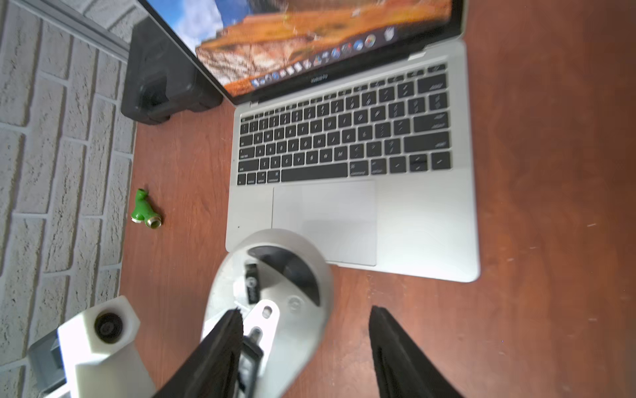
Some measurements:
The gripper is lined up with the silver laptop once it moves 4.3 cm right and 8.6 cm up.
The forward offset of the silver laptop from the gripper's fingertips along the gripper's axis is 24.5 cm.
